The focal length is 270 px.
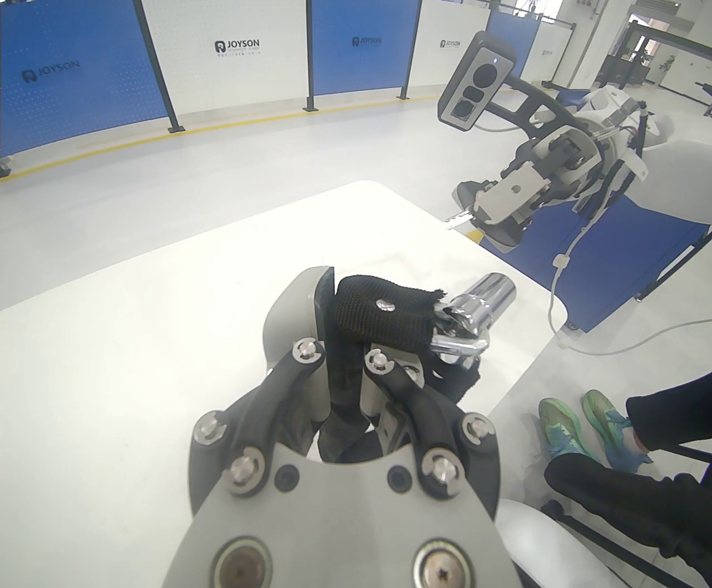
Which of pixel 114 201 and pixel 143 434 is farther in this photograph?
pixel 114 201

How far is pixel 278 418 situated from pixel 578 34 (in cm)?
715.8

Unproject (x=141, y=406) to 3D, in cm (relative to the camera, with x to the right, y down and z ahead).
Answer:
(-26.8, 14.7, 33.5)

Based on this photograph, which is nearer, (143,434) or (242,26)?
(143,434)

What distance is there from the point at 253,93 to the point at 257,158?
1076mm

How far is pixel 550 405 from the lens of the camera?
0.945 meters

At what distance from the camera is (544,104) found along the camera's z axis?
8.68 inches

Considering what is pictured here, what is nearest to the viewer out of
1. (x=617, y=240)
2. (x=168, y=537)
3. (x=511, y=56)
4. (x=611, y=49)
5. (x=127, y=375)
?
(x=511, y=56)

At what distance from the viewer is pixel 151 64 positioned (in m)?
2.106

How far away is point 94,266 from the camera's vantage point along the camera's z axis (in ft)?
4.431

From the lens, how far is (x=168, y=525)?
0.256 metres

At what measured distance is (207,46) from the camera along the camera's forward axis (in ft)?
7.376

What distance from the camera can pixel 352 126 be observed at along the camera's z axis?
290.7 centimetres

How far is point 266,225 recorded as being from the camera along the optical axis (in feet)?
1.978

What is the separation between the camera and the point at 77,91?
1.937 meters

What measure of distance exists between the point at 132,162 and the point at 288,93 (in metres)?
1.800

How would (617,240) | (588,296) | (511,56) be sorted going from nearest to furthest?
(511,56), (617,240), (588,296)

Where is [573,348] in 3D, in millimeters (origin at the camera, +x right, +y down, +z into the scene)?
(1086, 260, 1221)

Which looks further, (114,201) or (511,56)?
(114,201)

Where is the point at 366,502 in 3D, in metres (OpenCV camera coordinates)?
(0.005, 0.046, 0.057)

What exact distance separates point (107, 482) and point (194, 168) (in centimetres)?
238.1

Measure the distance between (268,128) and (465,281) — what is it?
2975mm

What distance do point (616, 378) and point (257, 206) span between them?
219.8cm
